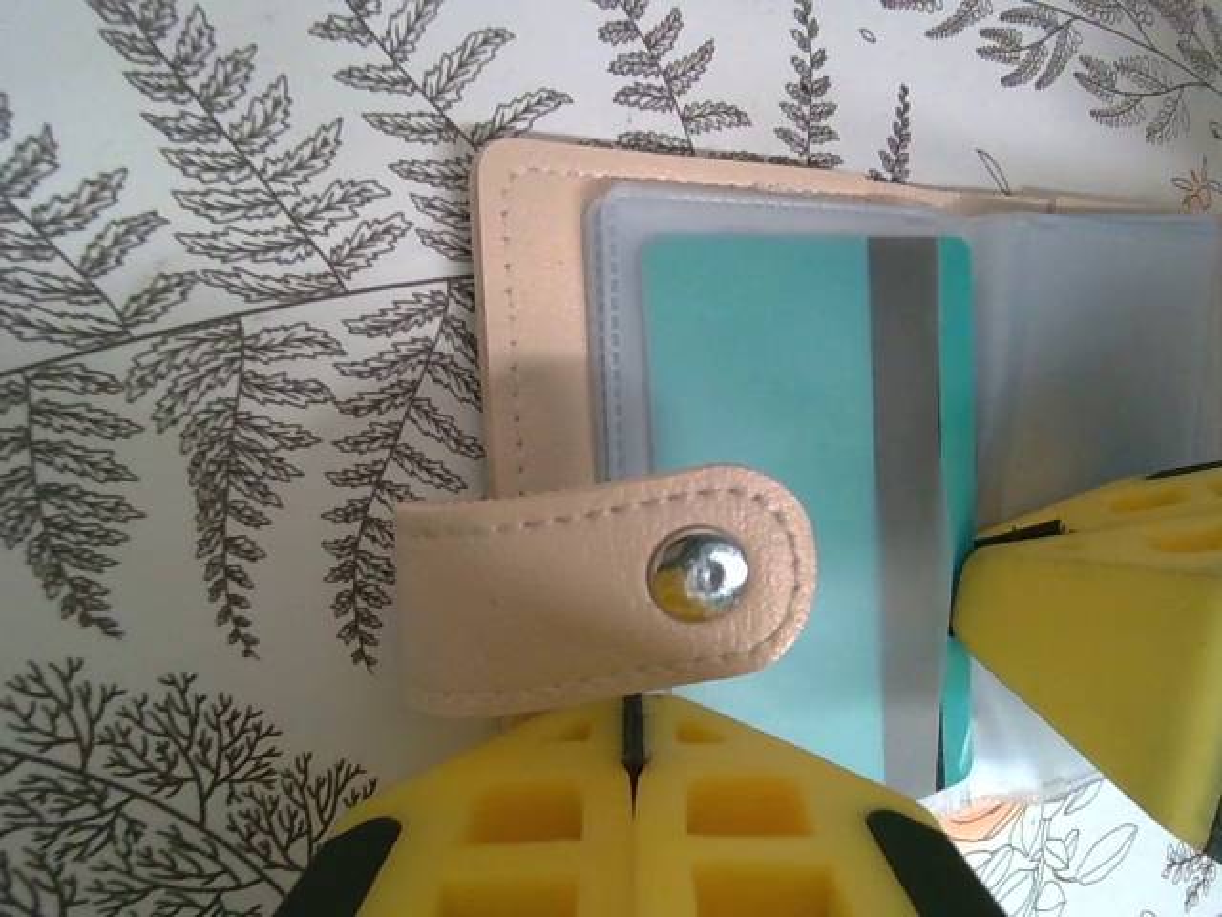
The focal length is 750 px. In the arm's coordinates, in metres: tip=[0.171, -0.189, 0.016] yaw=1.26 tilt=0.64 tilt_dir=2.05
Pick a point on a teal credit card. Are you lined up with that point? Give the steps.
Teal credit card: at (764, 383)
Spot straight below the gripper: (610, 717)
Gap right in the image ≈ 0.019 m
Gap up in the image ≈ 0.044 m
Image right, in the arm's axes = (cos(yaw), sin(yaw)) = (cos(1.26), sin(1.26)) = (0.306, 0.952)
Image up, in the arm's axes = (-sin(yaw), cos(yaw)) = (-0.952, 0.306)
Move = gap right × image right + gap up × image up = 0.019 × (0.306, 0.952) + 0.044 × (-0.952, 0.306) = (-0.036, 0.032) m
Target = tip + move = (0.171, -0.189) + (-0.036, 0.032) = (0.135, -0.157) m
Length of the move = √((-0.036)² + 0.032²) = 0.048 m
Lined up (within 0.02 m)? 0.048 ≥ 0.02, so no
